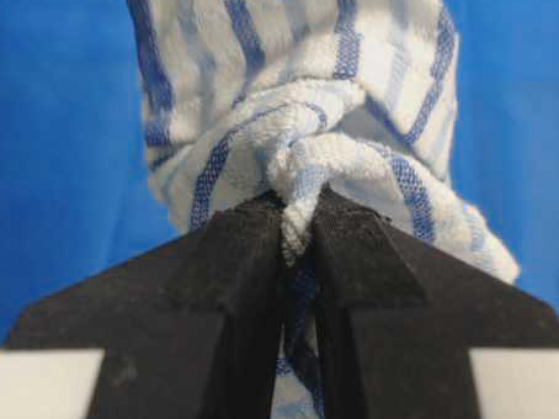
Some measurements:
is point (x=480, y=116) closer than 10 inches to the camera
No.
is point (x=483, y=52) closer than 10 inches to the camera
No.
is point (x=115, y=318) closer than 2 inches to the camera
No.
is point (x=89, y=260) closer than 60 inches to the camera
Yes.
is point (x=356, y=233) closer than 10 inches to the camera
Yes.
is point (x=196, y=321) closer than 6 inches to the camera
Yes.
